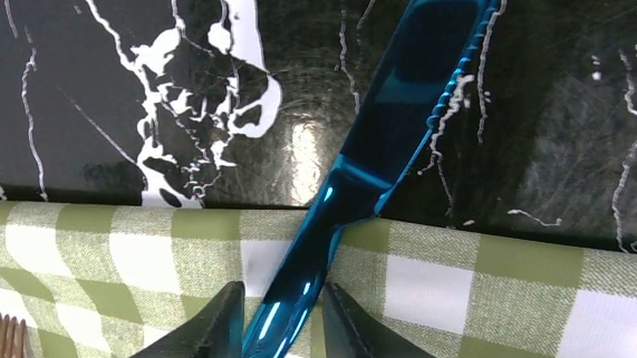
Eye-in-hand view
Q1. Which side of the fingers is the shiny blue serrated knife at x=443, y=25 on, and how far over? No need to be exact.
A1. Around 4cm right.

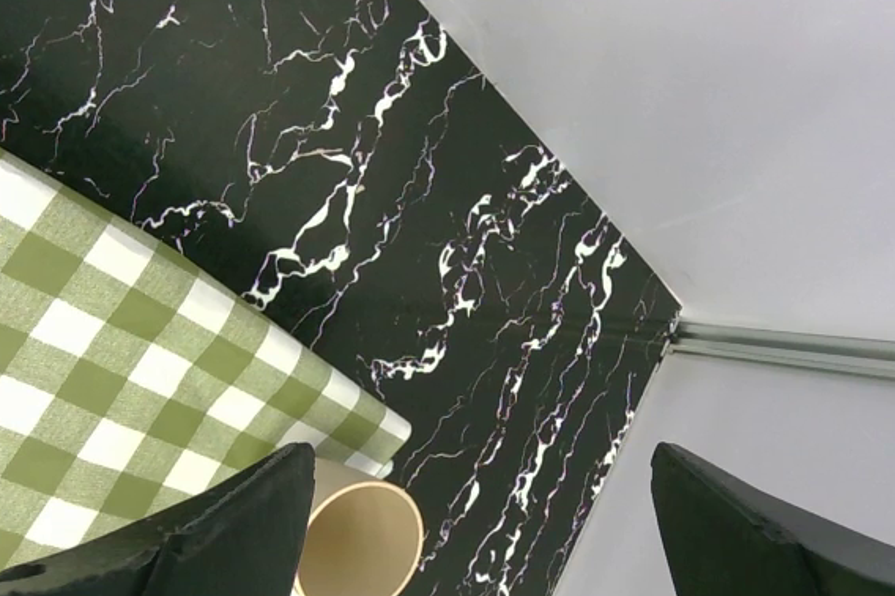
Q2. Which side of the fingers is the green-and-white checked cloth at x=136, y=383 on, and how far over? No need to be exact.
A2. Around 19cm left.

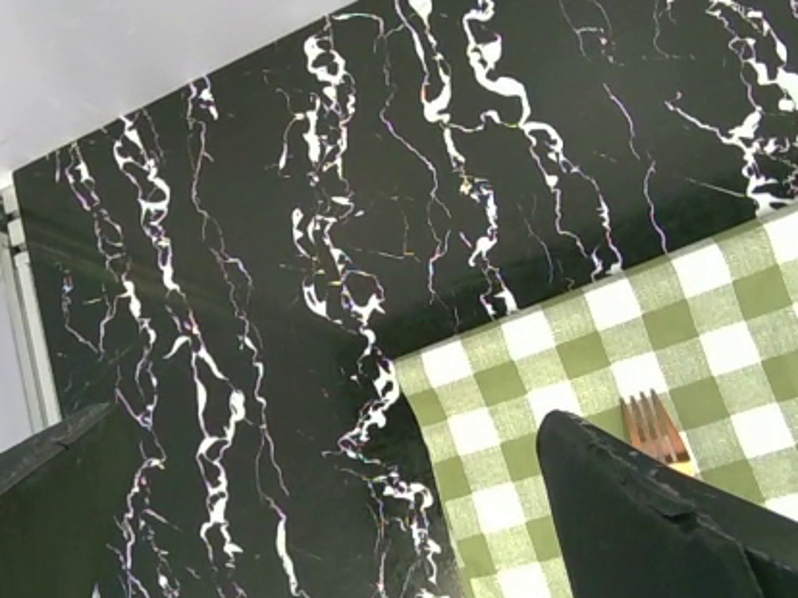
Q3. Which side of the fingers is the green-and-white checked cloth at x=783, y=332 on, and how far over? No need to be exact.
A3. Around 24cm right.

